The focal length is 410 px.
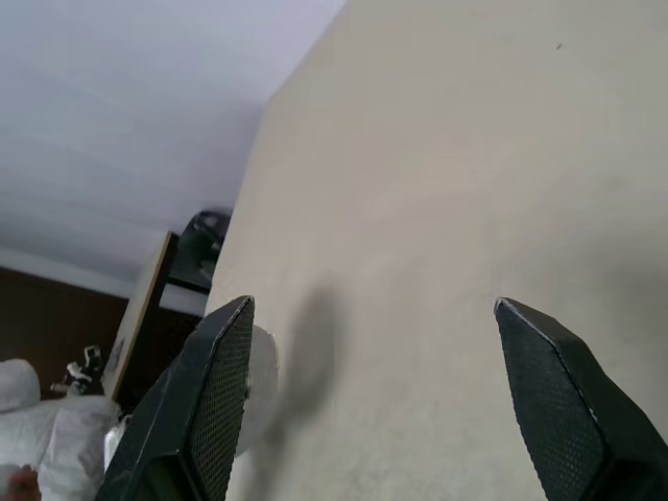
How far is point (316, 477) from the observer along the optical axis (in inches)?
9.79

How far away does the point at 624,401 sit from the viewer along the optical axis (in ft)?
0.222

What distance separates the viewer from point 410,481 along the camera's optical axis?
18.4cm

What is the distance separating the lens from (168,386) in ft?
0.232

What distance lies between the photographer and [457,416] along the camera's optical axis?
17.3 cm

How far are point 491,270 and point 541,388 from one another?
0.359ft

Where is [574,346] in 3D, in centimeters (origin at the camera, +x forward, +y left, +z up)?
(7.7, -4.6, -1.8)

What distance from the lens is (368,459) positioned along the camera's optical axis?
213 millimetres

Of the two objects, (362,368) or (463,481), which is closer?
(463,481)

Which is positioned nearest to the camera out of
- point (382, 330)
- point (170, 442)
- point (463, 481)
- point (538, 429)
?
point (170, 442)

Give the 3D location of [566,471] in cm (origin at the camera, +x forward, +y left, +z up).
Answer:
(7.2, -4.2, -3.9)

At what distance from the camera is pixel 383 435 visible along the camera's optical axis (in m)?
0.209

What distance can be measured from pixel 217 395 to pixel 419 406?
143mm

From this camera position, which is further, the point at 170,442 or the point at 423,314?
the point at 423,314

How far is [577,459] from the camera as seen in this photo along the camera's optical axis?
69 mm

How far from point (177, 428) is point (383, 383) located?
0.572 feet

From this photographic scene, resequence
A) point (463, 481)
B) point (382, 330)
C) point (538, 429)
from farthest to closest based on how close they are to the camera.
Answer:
point (382, 330)
point (463, 481)
point (538, 429)

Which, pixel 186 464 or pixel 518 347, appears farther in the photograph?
pixel 518 347

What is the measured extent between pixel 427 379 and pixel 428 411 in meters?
0.015

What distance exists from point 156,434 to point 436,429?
14.8 cm

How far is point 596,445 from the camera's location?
6.4cm

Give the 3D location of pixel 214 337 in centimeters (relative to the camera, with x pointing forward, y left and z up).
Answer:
(8.1, 2.2, -1.7)
